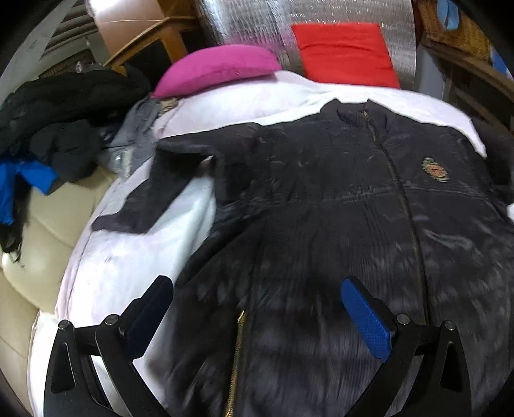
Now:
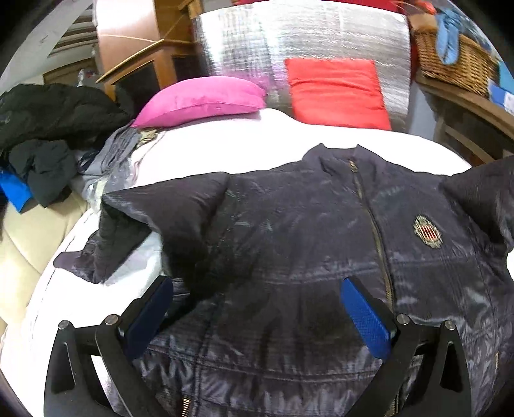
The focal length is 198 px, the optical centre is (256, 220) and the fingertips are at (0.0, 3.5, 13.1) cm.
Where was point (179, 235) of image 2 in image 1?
[224, 172]
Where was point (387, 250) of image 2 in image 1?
[401, 179]
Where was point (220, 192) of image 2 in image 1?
[253, 139]
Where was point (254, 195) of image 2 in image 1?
[282, 141]
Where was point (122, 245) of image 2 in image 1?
[164, 193]
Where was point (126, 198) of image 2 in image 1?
[177, 140]
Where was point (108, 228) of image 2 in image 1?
[158, 172]
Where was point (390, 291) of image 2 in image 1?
[406, 209]
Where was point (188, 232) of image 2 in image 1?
[231, 170]
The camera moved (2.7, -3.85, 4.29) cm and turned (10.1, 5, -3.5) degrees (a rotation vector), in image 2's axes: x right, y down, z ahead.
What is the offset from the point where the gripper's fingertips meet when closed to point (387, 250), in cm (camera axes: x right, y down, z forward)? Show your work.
In image 1: (401, 179)
Lens distortion: too large to triangulate
Estimated depth ≈ 18.7 cm
Right of the camera ≈ 15.0 cm
Down from the camera ≈ 3.4 cm
From the fingertips = (right, down, depth) - fingertips = (15.0, 3.4, 18.7) - (0.0, 3.5, 13.1) = (15.0, -0.1, 5.6) cm
Would closing now pinch that exact spot? no
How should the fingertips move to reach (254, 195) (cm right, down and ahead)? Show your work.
In image 1: (282, 141)
Lens distortion: too large to triangulate
Estimated depth ≈ 29.7 cm
Right of the camera = (x - centre x) * depth / focal length = (254 - 256) * 29.7 / 198 = -0.3 cm
Down from the camera = (y - centre y) * depth / focal length = (195 - 220) * 29.7 / 198 = -3.8 cm
From the fingertips = (right, down, depth) - fingertips = (-0.3, -3.8, 29.7) - (0.0, 3.5, 13.1) = (-0.3, -7.3, 16.6) cm
Would closing now pinch that exact spot? no
